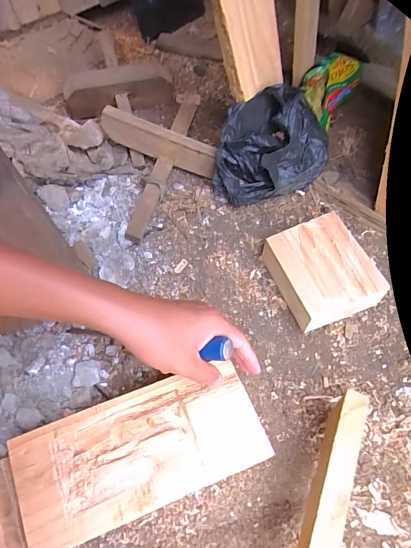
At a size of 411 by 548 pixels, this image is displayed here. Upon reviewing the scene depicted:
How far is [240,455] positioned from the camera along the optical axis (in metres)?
0.38

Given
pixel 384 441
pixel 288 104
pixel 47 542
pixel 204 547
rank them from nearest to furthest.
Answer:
pixel 47 542
pixel 204 547
pixel 384 441
pixel 288 104

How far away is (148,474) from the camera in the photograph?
0.37 m

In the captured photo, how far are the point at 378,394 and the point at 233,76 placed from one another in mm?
437

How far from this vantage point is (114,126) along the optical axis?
530 mm

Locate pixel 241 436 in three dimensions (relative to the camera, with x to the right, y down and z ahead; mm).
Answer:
(39, 177, 388)

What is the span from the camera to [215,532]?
1.313ft

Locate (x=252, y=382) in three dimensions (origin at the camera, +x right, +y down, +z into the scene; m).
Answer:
(0.061, 0.141, 0.460)

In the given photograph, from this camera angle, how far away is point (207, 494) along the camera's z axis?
1.361 ft

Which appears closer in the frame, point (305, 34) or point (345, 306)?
point (345, 306)

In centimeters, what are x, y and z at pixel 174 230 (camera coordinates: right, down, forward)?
(-4.6, -6.4, 52.9)

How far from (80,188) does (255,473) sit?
45.0 cm

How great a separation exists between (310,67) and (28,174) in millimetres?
444

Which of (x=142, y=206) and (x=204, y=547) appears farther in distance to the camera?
(x=142, y=206)

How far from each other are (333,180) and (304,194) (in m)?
0.05

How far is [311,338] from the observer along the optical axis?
0.47 m

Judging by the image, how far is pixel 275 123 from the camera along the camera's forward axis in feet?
1.66

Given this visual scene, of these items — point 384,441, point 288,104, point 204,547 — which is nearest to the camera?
point 204,547

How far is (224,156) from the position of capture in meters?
0.51

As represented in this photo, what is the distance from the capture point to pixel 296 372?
0.46m

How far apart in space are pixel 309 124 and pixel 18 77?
50.6 cm

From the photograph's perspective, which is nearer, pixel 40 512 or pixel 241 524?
pixel 40 512

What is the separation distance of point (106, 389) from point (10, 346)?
0.430 ft
